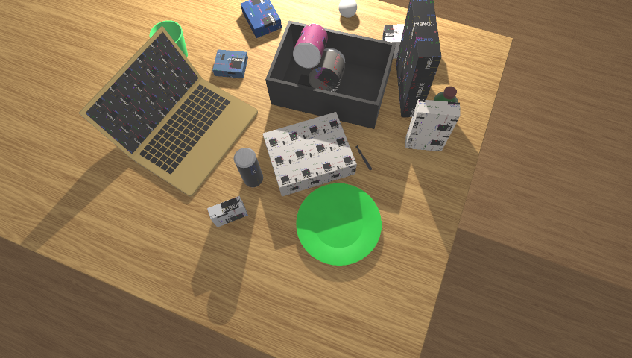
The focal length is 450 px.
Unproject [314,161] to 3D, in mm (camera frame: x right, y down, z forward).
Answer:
(-3, -44, 1123)

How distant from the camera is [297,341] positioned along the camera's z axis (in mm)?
1021

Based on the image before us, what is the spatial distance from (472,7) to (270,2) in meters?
1.458

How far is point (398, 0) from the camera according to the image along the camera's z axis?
7.902ft

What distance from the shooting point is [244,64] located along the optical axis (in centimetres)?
128.9

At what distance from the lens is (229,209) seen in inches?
42.27

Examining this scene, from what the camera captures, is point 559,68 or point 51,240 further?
point 559,68

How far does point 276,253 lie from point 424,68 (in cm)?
56.5

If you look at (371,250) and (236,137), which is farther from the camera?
(236,137)

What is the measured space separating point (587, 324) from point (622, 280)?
0.810 ft

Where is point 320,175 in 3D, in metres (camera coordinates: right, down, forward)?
(0.010, -0.008, 1.110)

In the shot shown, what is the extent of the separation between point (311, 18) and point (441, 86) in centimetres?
45.1

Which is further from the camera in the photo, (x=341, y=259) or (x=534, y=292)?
(x=534, y=292)

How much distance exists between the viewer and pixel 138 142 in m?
1.199

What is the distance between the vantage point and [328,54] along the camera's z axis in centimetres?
119.8

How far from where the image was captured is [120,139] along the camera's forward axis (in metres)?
1.155

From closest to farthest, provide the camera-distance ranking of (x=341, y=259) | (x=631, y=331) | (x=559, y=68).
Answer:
(x=341, y=259) < (x=631, y=331) < (x=559, y=68)

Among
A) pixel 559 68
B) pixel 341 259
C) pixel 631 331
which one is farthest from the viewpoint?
pixel 559 68

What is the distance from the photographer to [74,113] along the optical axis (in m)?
1.272

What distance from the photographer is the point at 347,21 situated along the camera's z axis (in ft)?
4.499

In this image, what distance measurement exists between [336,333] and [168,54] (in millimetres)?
828

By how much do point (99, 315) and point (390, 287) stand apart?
1339 millimetres

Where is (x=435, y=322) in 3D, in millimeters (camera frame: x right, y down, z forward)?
(475, 570, 1772)
